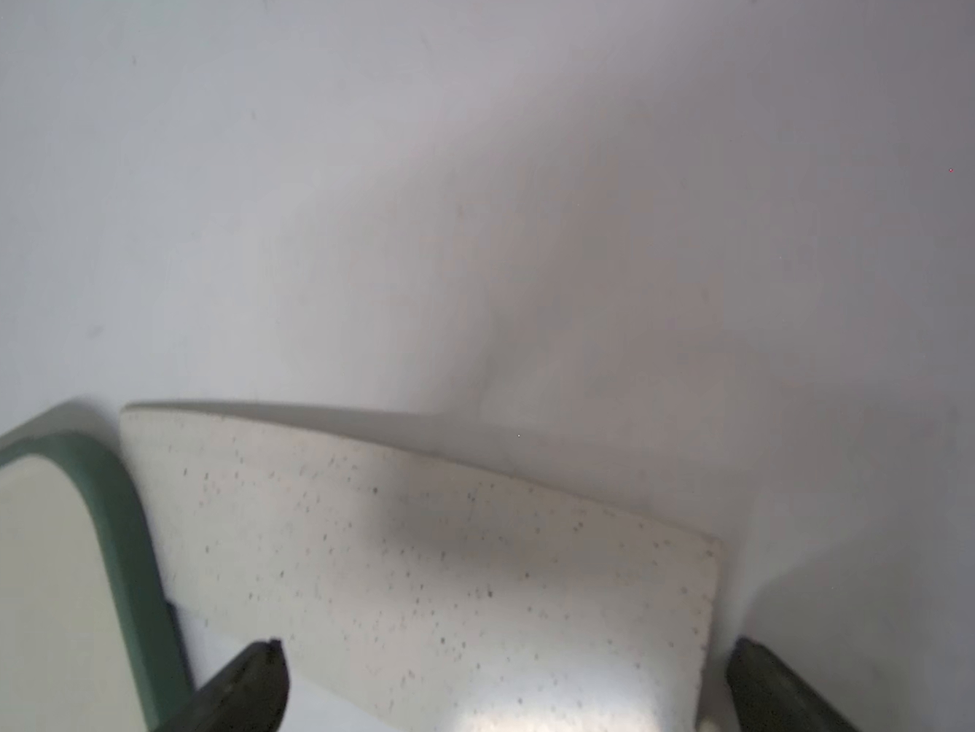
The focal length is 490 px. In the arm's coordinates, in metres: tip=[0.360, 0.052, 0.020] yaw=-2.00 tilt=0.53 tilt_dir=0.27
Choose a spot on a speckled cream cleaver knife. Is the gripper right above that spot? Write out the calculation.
Speckled cream cleaver knife: at (433, 599)
Spot straight below the gripper: (520, 625)
Gap right in the picture ≈ -0.023 m
Gap up in the picture ≈ 0.002 m
Picture right, in the arm's axes = (cos(yaw), sin(yaw)) = (cos(-2.00), sin(-2.00)) = (-0.416, -0.909)
Picture up, in the arm's axes = (-sin(yaw), cos(yaw)) = (0.909, -0.416)
Move = gap right * picture right + gap up * picture up = -0.023 * (-0.416, -0.909) + 0.002 * (0.909, -0.416) = (0.011, 0.020) m
Goal = tip + move = (0.360, 0.052) + (0.011, 0.020) = (0.371, 0.072) m
Length of the move = sqrt(0.011^2 + 0.020^2) = 0.023 m
Lined up (within 0.02 m)? 0.023 >= 0.02, so no
